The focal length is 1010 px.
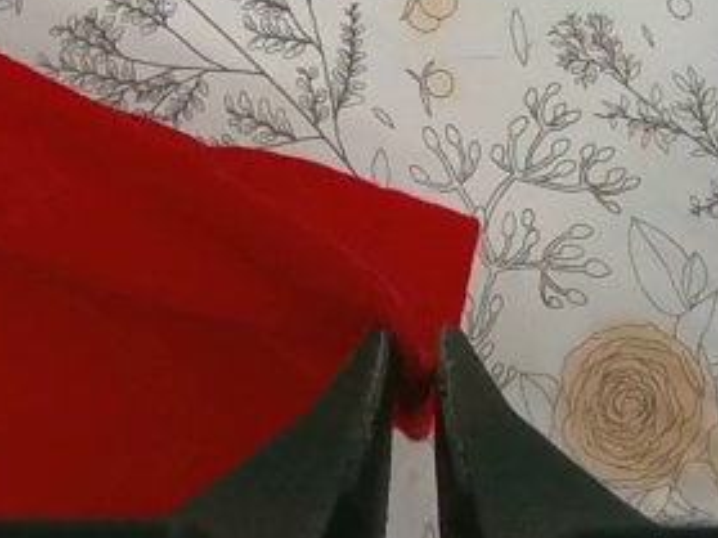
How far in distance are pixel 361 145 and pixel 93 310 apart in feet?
0.232

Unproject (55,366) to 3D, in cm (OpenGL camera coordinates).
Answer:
(-6.6, -2.1, -22.5)

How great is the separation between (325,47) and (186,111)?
0.036 meters

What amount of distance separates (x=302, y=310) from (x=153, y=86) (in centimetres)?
6.4

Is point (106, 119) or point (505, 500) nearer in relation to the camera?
point (505, 500)

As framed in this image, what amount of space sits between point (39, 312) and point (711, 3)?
0.575 ft

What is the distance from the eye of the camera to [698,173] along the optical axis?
242 mm

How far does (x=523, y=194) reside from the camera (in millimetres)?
239

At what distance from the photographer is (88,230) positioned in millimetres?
221

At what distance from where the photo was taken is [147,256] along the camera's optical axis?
22.1 centimetres

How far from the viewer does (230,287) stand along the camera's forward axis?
220mm

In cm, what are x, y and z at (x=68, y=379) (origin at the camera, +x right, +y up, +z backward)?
(-6.3, -2.4, -22.5)

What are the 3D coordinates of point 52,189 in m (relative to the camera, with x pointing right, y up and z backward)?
(-0.066, 0.017, -0.221)

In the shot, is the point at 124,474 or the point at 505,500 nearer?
the point at 505,500

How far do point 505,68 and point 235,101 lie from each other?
65mm

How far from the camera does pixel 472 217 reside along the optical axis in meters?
0.235

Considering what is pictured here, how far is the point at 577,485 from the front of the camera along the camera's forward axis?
0.292ft

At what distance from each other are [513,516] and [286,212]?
139 millimetres

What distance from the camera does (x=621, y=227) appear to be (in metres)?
0.240

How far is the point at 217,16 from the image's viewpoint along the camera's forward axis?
0.236m
